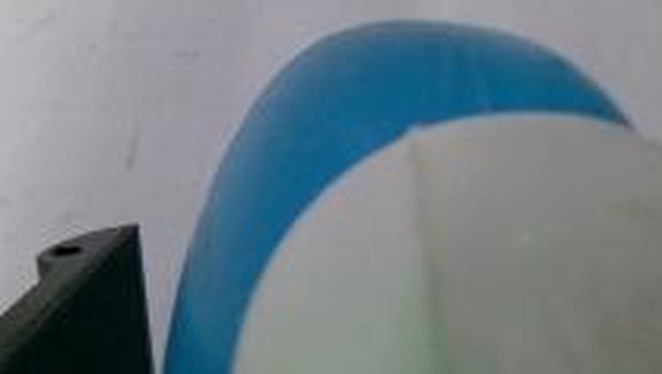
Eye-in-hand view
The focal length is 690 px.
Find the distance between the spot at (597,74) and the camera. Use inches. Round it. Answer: 10 in
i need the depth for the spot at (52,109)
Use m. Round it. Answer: 0.24 m
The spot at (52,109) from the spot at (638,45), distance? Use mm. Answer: 211 mm
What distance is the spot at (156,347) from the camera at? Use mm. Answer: 213 mm
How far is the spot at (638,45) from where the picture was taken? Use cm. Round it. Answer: 26 cm
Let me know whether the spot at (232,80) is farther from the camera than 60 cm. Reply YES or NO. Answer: NO
